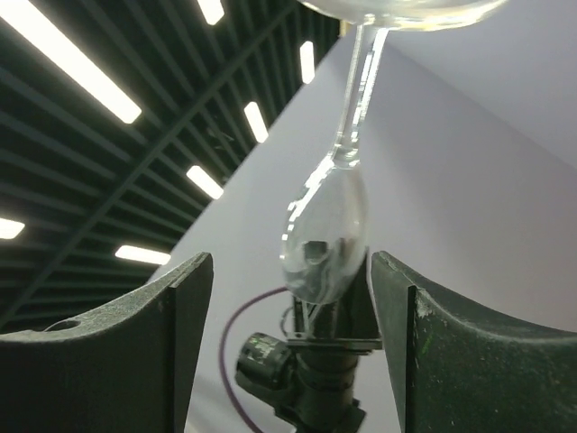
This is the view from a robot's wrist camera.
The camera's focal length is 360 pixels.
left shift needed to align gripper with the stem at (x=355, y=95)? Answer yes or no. No.
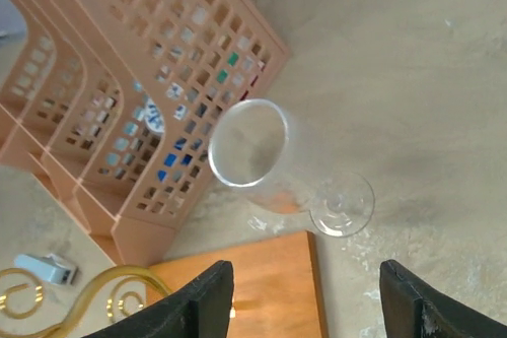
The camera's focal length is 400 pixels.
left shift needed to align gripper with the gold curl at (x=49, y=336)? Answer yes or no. Yes.
